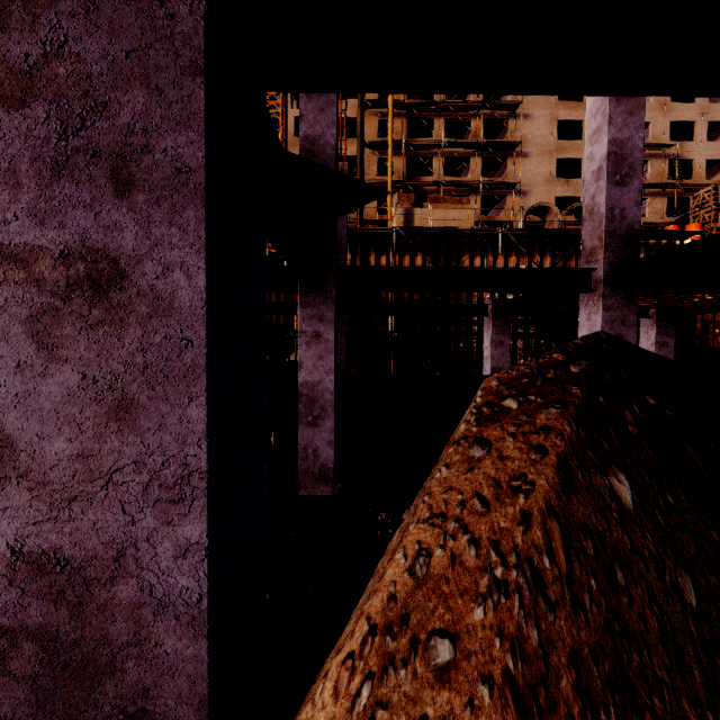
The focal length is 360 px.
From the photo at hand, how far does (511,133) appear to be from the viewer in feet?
126

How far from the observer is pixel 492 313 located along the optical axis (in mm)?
10930

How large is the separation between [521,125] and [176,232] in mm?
45988

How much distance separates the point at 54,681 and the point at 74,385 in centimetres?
83

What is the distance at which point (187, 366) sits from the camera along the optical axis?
3.20 ft

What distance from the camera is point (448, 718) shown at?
1.82 m

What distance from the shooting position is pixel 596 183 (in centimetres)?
610

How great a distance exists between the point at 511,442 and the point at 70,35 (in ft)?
9.21

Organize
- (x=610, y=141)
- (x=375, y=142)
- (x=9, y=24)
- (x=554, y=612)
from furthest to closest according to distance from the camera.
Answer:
(x=375, y=142)
(x=610, y=141)
(x=554, y=612)
(x=9, y=24)

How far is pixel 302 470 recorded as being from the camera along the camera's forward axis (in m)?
6.04

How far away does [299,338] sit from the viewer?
19.6 feet

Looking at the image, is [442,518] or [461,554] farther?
[442,518]

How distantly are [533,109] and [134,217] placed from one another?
49.5 meters

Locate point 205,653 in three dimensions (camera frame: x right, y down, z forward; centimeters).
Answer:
(-43, 82, 100)

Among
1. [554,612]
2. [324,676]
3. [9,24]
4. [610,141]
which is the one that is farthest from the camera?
[610,141]

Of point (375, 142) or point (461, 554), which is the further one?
point (375, 142)

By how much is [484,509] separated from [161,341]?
2.09 metres

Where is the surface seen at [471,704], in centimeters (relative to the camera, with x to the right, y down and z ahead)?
(57, 175, 182)

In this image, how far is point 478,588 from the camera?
6.70 feet

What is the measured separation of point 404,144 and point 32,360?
43113mm

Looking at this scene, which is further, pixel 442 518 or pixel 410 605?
pixel 442 518

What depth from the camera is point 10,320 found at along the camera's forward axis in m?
0.97

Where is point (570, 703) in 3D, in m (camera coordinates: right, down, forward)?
(1.06, 1.73, 1.81)
